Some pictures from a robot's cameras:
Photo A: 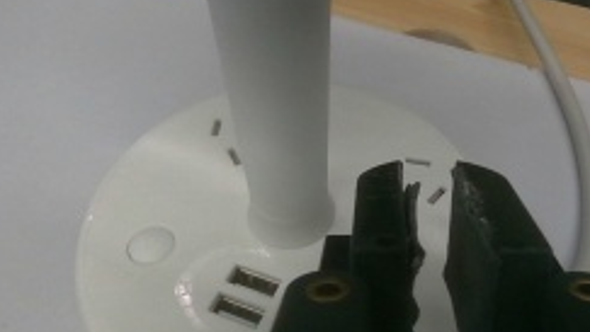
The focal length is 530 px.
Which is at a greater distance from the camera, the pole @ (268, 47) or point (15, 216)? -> point (15, 216)
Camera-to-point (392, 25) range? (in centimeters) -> 29.4 cm
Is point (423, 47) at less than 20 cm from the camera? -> no
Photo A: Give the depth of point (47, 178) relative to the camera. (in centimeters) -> 20.4 cm
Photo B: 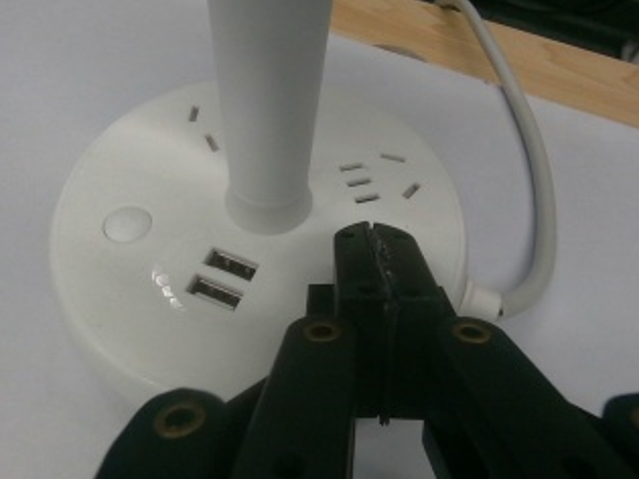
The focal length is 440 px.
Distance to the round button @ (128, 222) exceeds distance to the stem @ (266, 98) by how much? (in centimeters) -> 3.3 cm
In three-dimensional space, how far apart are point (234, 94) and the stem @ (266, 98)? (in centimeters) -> 0.7 cm
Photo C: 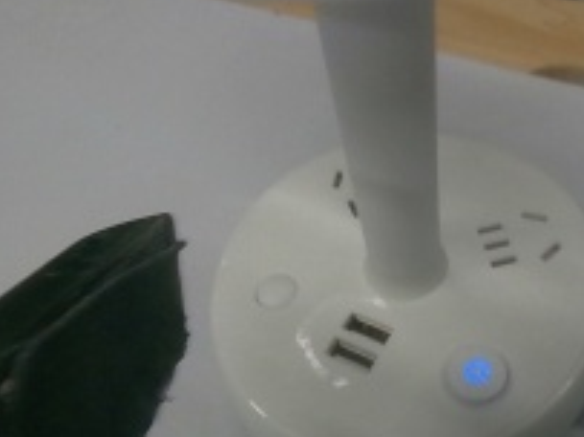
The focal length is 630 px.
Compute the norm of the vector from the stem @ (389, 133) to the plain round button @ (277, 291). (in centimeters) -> 7.1 cm
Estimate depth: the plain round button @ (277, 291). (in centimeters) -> 18.6 cm
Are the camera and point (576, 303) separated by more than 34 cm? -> no
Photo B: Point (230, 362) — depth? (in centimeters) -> 10.0 cm
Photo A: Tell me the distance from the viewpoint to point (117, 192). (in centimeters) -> 16.0 cm
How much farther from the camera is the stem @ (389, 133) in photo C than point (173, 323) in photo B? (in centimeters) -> 2.7 cm
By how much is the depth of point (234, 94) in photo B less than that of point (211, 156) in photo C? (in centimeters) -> 18.5 cm
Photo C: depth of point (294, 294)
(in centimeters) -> 18.4 cm
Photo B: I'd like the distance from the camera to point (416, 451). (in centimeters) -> 12.0 cm
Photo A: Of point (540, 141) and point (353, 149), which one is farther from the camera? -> point (540, 141)
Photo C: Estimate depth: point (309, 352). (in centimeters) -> 17.1 cm
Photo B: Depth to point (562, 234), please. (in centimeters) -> 16.9 cm
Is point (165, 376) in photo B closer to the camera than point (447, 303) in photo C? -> yes
